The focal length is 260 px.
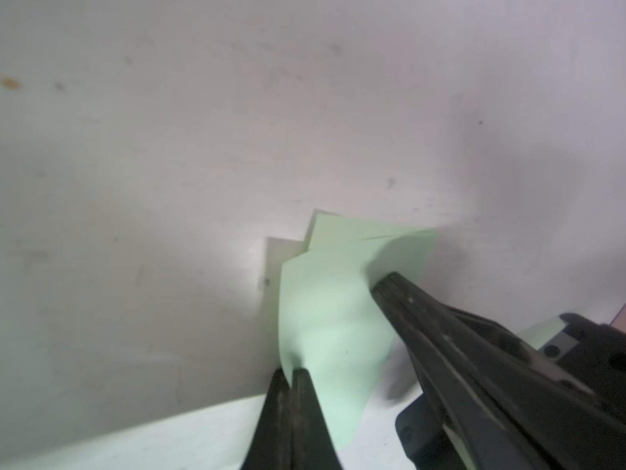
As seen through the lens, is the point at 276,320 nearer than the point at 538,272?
Yes

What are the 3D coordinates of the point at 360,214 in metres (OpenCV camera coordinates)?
(0.012, -0.005, 0.070)

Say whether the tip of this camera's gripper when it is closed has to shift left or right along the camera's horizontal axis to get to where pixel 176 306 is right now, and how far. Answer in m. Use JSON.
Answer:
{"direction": "left", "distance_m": 0.025}

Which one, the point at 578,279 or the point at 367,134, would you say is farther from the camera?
the point at 578,279

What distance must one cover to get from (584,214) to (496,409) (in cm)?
11.7

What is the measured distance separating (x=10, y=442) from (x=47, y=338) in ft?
0.099

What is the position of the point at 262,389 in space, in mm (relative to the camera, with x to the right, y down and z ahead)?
(-17, 49, 88)

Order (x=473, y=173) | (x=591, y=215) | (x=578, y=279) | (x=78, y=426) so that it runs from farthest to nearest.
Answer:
(x=578, y=279), (x=591, y=215), (x=473, y=173), (x=78, y=426)

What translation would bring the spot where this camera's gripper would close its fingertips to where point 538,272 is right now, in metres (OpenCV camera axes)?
(0.128, -0.030, 0.055)

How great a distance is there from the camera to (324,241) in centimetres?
6.9

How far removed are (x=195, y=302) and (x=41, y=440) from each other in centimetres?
4.9

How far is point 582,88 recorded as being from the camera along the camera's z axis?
9.5 cm

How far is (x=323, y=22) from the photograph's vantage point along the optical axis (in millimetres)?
49

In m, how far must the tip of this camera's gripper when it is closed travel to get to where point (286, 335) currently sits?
0.026

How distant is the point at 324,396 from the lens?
0.106 meters

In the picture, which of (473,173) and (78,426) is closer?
(78,426)

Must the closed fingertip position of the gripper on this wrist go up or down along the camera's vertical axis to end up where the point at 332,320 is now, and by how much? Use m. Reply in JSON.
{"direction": "up", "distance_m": 0.023}

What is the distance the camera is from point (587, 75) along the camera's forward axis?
0.305 feet

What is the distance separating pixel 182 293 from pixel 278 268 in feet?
0.076

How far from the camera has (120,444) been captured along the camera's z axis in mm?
71

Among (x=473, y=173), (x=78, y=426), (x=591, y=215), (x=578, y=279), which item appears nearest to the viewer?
(x=78, y=426)

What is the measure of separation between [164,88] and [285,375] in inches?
3.25

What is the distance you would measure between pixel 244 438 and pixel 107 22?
0.384 ft

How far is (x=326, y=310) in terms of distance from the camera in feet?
0.271

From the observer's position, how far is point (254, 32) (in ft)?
0.145

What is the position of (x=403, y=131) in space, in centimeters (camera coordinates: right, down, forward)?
(2.2, -2.5, 6.8)

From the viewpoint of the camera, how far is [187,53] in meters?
0.041
